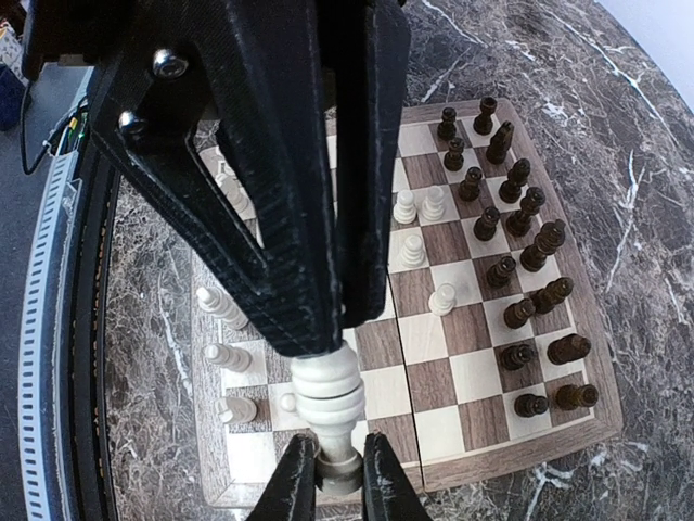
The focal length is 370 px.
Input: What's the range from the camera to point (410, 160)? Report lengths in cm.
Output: 27.7 cm
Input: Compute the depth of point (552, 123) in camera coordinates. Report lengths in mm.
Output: 311 mm
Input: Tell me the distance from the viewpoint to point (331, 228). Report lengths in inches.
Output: 2.6 in
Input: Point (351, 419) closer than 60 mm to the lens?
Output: No
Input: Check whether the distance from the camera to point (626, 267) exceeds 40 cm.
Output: No
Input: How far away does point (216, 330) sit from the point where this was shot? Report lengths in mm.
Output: 246 mm
